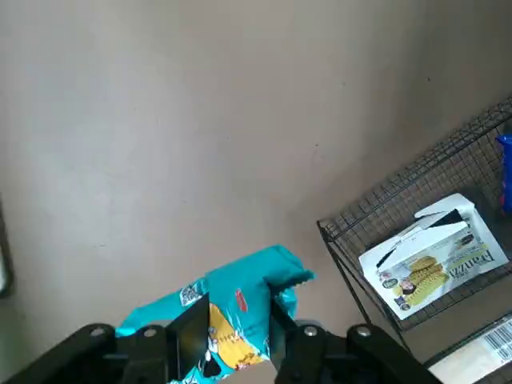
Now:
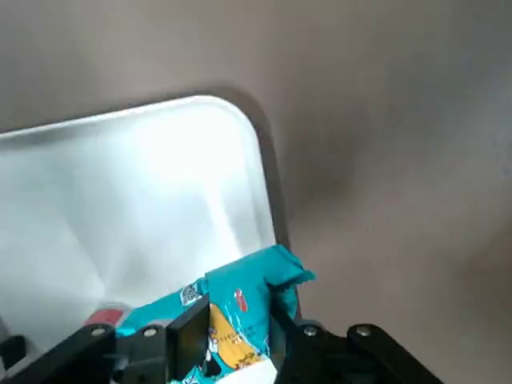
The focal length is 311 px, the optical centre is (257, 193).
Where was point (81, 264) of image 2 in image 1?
[81, 172]
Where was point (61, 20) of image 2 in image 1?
[107, 41]
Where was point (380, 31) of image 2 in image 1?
[259, 86]
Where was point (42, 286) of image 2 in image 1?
[53, 182]
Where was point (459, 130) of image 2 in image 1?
[291, 141]
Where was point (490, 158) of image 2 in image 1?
[304, 158]
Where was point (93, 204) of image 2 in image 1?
[98, 138]
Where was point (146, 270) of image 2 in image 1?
[118, 183]
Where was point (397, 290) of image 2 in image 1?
[254, 221]
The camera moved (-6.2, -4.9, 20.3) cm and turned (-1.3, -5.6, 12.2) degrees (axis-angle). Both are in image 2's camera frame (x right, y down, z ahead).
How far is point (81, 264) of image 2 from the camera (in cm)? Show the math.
Same point in image 1: (81, 172)
Lens distortion: small
With the camera's turn undone = (81, 172) rotated by (1.3, 5.6, -12.2) degrees = (118, 199)
Shift in y = 199 - 264 = -65 px
Pixels from centre = 199 - 193 = 6 px
Depth = (focal length · move down - pixels from centre · move ahead) / shift = (311 · (-4.9) - 6 · 20.3) / (-65) = (-1523.9 - 121.8) / (-65) = -1645.7 / (-65) = 25.3 cm
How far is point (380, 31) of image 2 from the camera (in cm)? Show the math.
Same point in image 1: (259, 86)
Lens distortion: small
With the camera's turn undone = (259, 86) rotated by (1.3, 5.6, -12.2) degrees = (266, 77)
Shift in x = 266 - 380 = -114 px
Pixels from centre = 266 - 257 = 9 px
Depth = (focal length · move right - pixels from centre · move ahead) / shift = (311 · (-6.2) - 9 · 20.3) / (-114) = (-1928.2 - 182.7) / (-114) = -2110.9 / (-114) = 18.5 cm
